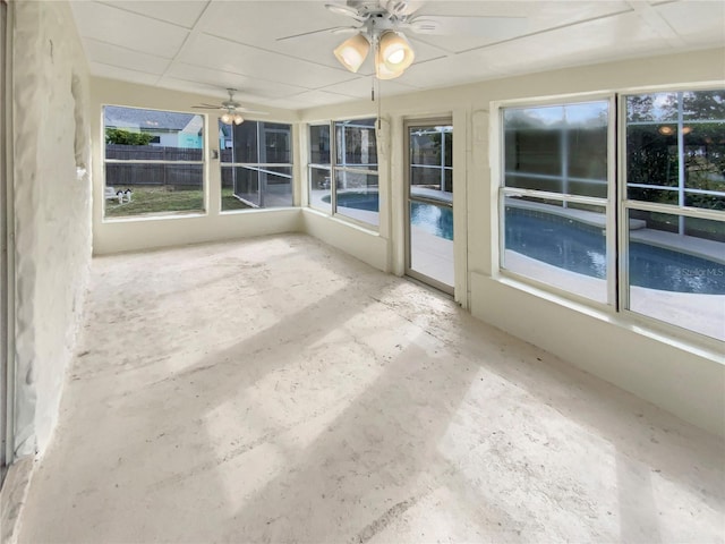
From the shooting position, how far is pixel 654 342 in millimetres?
2701

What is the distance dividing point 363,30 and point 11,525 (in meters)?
2.70

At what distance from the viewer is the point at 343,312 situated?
4191 millimetres

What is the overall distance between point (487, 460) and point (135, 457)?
70.2 inches

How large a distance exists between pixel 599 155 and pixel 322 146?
5.12 metres

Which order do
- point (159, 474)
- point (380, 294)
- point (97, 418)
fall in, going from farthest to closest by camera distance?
point (380, 294) > point (97, 418) > point (159, 474)

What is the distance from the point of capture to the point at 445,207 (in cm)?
478

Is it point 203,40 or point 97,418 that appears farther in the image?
point 203,40

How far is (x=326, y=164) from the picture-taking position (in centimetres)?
729

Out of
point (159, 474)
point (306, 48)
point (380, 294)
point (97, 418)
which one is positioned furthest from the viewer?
point (380, 294)

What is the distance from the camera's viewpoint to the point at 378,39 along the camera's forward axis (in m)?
2.15

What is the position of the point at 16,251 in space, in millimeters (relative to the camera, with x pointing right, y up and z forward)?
(-1496, 91, 1799)

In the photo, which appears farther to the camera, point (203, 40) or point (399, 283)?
point (399, 283)

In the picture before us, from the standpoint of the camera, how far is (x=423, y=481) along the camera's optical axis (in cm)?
198

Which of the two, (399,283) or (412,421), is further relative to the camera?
(399,283)

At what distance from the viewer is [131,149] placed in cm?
668

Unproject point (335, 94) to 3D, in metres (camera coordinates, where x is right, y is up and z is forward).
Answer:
(-0.35, 2.32, 5.45)

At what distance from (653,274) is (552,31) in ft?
6.25

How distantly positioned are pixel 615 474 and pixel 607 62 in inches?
102

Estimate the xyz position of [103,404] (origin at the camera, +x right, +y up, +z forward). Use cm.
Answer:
(-158, -81, 254)

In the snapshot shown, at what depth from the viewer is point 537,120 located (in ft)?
12.3

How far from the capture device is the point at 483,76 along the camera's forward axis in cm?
368

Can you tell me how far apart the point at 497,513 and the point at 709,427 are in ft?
5.16
